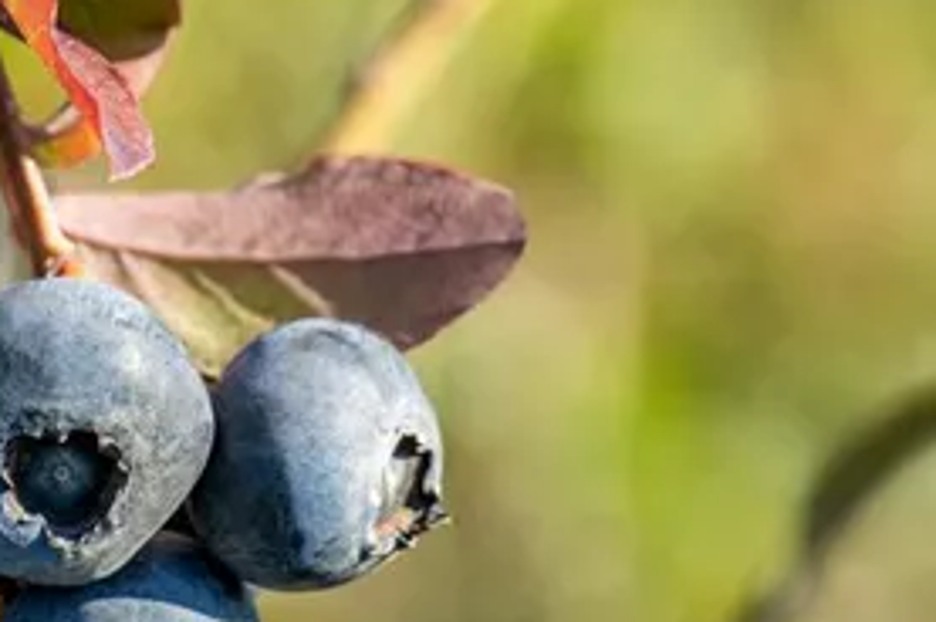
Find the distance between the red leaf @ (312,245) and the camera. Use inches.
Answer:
8.3 inches.
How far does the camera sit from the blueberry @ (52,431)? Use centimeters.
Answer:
19.1 centimeters.
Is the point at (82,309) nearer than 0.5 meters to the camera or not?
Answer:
Yes.
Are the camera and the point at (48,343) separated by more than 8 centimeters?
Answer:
Yes.
